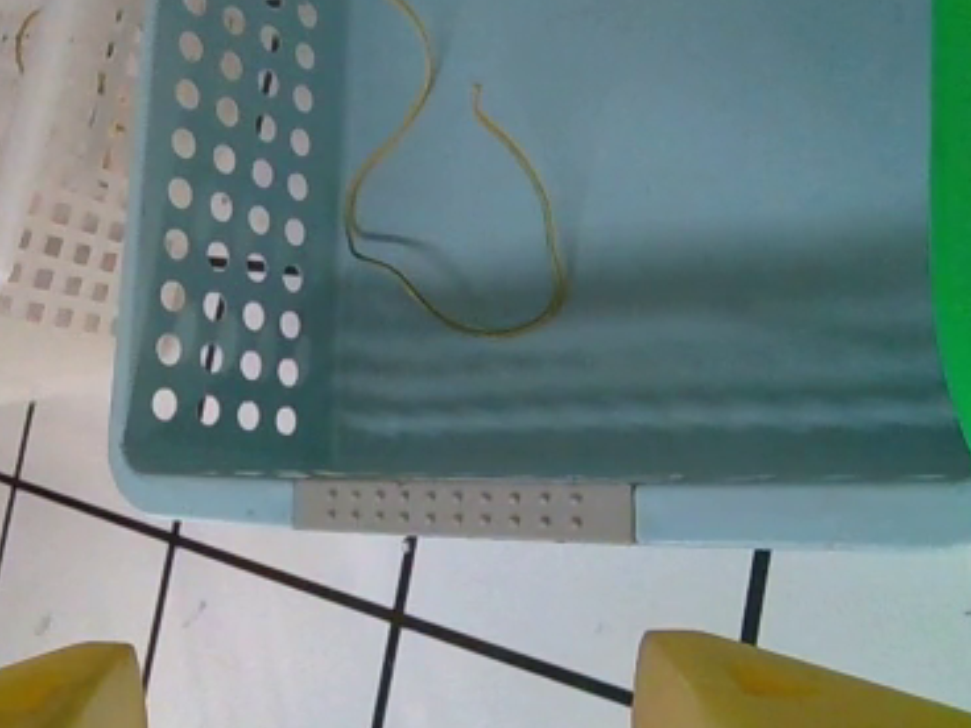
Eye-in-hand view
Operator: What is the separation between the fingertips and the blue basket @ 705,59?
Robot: 228 mm
